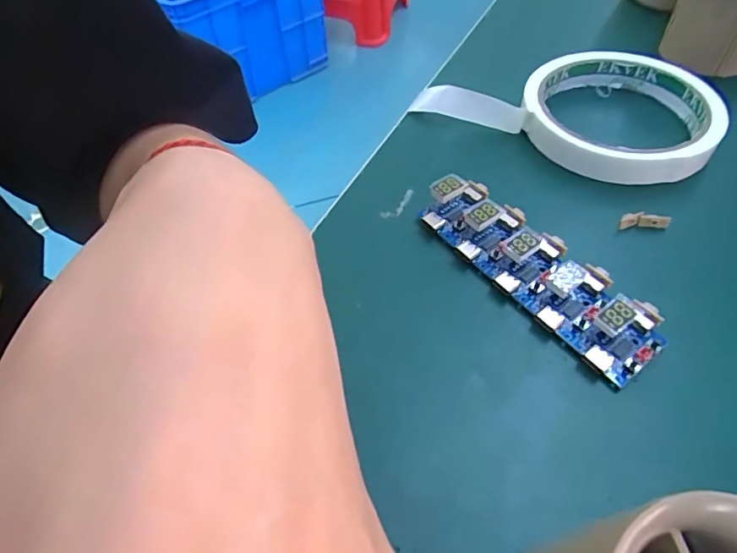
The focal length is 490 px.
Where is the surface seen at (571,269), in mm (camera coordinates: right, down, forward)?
(79, -3, 190)

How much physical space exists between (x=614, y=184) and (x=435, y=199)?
88mm

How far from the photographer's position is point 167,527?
0.220 ft

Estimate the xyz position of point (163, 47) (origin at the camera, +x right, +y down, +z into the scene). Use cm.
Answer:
(-8.3, -9.3, 19.9)

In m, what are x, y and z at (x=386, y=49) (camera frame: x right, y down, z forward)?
(0.060, -0.755, 1.629)

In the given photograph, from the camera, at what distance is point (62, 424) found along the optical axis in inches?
2.96

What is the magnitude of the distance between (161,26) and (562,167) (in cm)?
18.9

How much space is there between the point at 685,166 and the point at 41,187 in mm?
314

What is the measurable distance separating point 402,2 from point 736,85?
1629mm

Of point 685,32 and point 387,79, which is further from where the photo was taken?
point 387,79

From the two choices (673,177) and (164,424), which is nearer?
(164,424)

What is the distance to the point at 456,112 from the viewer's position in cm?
26.1

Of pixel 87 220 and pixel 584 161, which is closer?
pixel 584 161

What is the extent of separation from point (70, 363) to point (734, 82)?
0.345 metres

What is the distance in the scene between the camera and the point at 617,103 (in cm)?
28.2

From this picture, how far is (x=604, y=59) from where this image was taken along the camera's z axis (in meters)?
0.272

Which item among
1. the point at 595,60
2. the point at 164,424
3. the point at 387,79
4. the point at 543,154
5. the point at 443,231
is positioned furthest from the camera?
the point at 387,79

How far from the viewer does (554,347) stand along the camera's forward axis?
0.186m

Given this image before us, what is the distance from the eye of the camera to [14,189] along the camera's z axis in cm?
25.3

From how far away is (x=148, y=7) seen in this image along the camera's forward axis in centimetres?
18.6

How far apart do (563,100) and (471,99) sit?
6.4cm

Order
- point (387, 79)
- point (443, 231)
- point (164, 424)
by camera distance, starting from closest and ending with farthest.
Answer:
1. point (164, 424)
2. point (443, 231)
3. point (387, 79)

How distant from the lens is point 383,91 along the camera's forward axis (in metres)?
1.619
